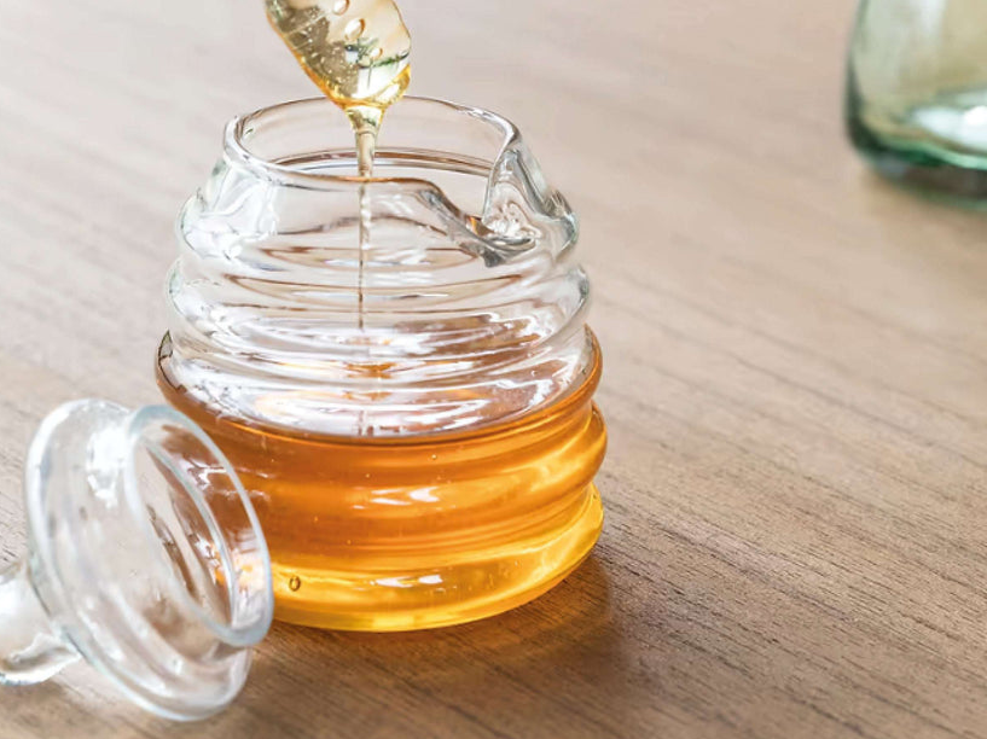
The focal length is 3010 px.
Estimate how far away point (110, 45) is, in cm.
90.2
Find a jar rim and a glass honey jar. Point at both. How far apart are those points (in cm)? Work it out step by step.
Jar rim: at (352, 180), depth ≈ 56.2 cm
Glass honey jar: at (390, 361), depth ≈ 55.9 cm
Gap in the image plane ≈ 3.5 cm
Depth gap = 56.2 - 55.9 = 0.3 cm
Straight-line distance = √(gap in the image plane² + depth gap²) = √(3.5² + 0.3²) = 3.5 cm
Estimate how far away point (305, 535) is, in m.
0.568
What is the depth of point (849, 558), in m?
0.607
